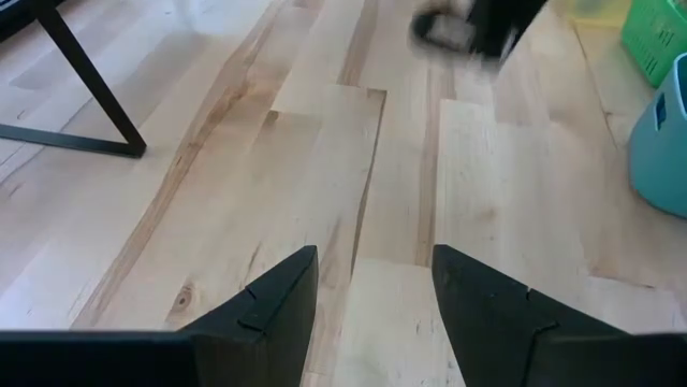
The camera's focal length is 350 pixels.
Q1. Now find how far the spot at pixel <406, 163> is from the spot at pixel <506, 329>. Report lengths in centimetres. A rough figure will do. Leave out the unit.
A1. 18

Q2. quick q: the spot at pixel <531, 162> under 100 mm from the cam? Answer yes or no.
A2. No.

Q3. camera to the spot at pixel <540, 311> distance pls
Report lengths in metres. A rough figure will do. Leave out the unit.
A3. 0.07

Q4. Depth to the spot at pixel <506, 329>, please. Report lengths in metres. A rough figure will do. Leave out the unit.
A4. 0.07

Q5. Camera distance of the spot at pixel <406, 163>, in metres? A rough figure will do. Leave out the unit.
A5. 0.24

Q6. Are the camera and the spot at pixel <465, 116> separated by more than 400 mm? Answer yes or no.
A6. No.

